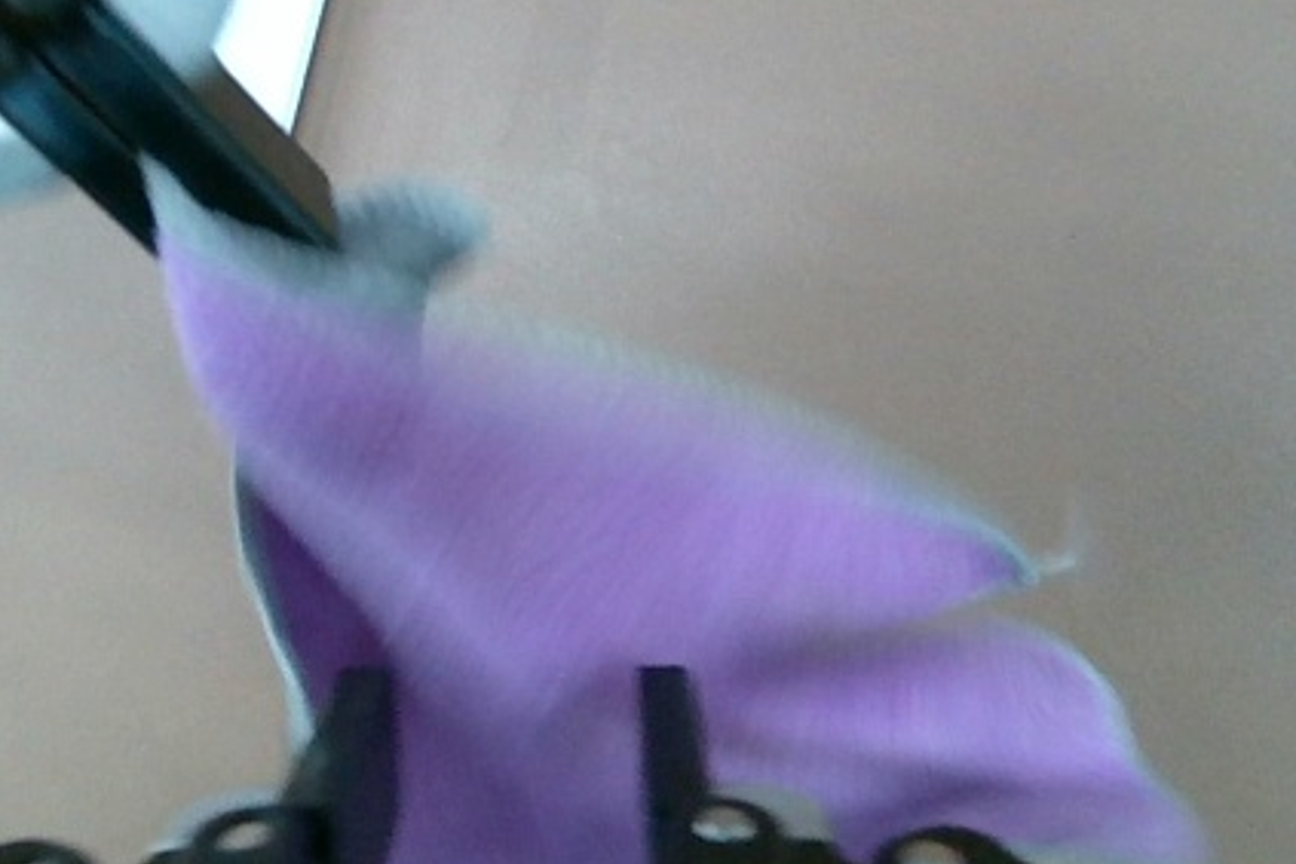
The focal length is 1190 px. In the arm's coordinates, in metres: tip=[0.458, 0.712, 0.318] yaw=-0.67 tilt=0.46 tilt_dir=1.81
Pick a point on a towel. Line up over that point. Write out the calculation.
Towel: at (500, 513)
Going straight down, the gripper lands at: (582, 691)
Offset right in the picture ≈ -0.012 m
Offset up in the picture ≈ 0.028 m
Picture right, in the arm's axes = (cos(yaw), sin(yaw)) = (cos(-0.67), sin(-0.67)) = (0.784, -0.621)
Picture up, in the arm's axes = (-sin(yaw), cos(yaw)) = (0.621, 0.784)
Move = offset right × picture right + offset up × picture up = -0.012 × (0.784, -0.621) + 0.028 × (0.621, 0.784) = (0.008, 0.029) m
New position = tip + move = (0.458, 0.712) + (0.008, 0.029) = (0.466, 0.741) m
Length of the move = √(0.008² + 0.029²) = 0.030 m
Lined up before the move (within 0.02 m)? 0.030 ≥ 0.02, so no
